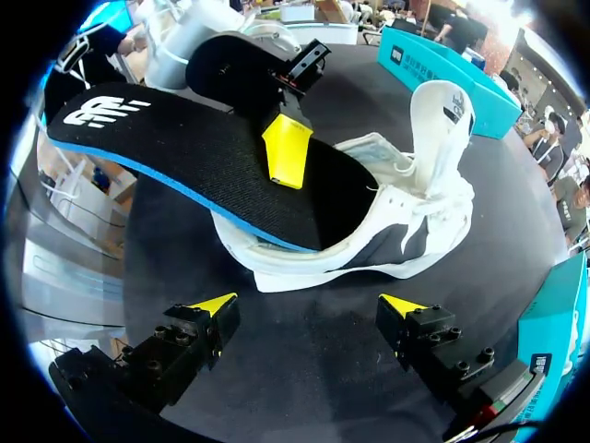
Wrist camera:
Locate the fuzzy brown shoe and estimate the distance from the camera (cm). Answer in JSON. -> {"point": null, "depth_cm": null}
Say the depth of the shoe at (406, 222). (Unit: cm) Answer in JSON. -> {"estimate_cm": 12.9}
